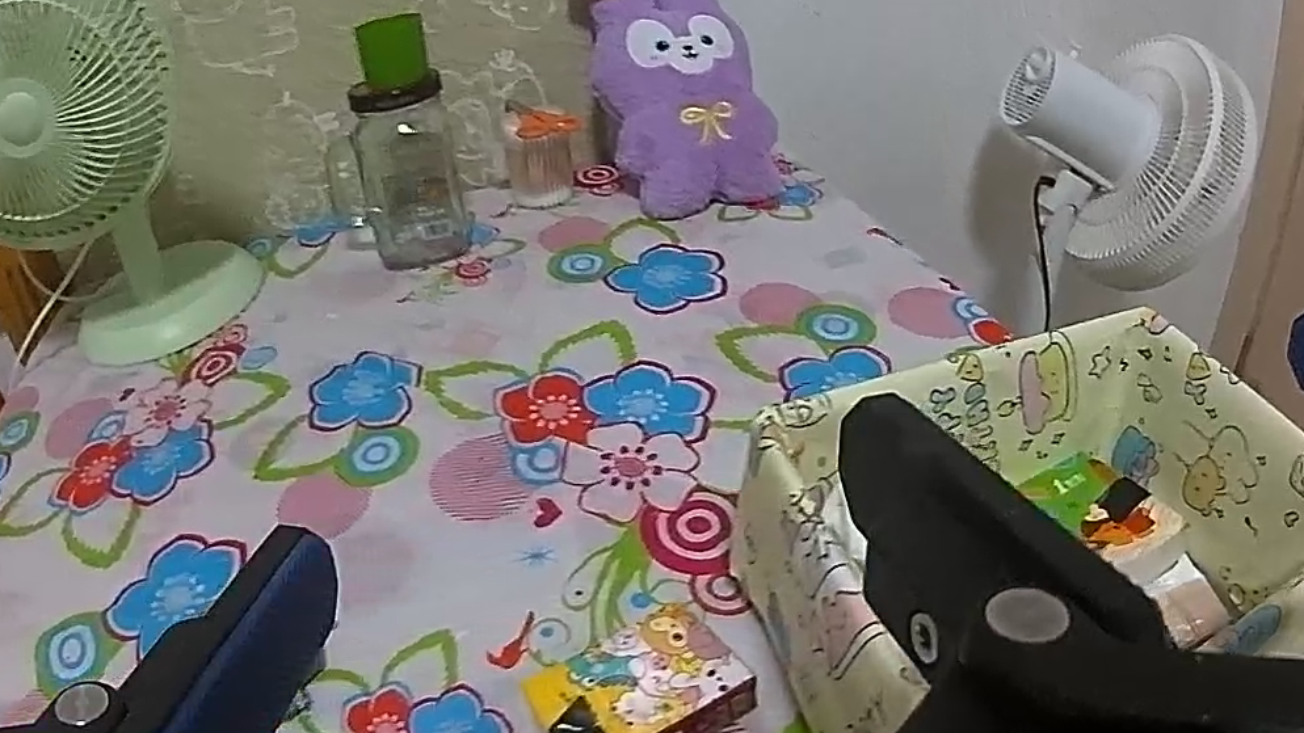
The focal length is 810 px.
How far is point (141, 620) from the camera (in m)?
0.311
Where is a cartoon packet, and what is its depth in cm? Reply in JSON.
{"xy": [646, 694], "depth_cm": 26.1}
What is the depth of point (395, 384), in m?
0.471
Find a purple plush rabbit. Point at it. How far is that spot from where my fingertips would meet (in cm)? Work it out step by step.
Where the fingertips would meet: pixel (665, 514), depth ≈ 13.1 cm
Purple plush rabbit: pixel (688, 97), depth ≈ 62.6 cm
Ahead = object depth - fingertip depth = 62.6 - 13.1 = 49.5 cm
Right of the fingertips ≈ 1.7 cm
Down from the fingertips ≈ -19.8 cm
Straight-line distance = sqrt(ahead^2 + right^2 + down^2) = sqrt(49.5^2 + 1.7^2 + (-19.8)^2) = 53.3 cm
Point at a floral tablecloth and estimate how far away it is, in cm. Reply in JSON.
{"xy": [449, 438], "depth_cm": 42.6}
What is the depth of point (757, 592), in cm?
29.9
